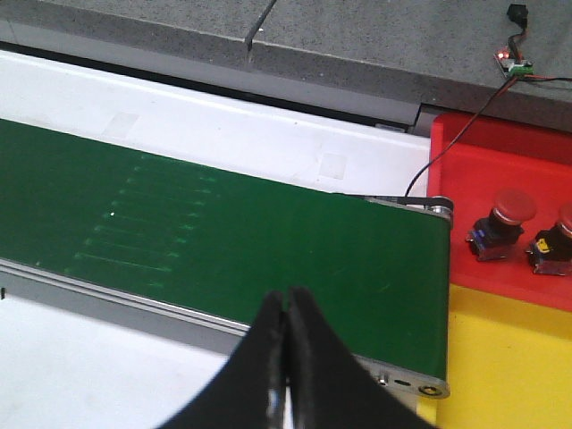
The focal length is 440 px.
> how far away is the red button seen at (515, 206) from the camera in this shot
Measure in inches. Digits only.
15.9
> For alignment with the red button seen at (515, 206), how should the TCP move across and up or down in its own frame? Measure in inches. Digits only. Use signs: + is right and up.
+8.3, -2.8
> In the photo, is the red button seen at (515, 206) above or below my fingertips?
above
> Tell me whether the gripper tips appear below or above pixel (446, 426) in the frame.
above
